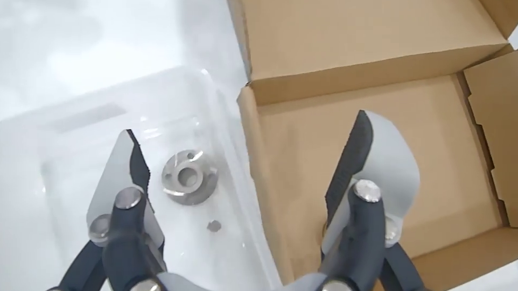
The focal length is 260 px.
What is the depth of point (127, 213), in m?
0.083
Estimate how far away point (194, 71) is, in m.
0.293
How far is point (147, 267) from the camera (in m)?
0.068
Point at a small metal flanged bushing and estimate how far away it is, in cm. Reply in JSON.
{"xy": [190, 176], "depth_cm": 26.7}
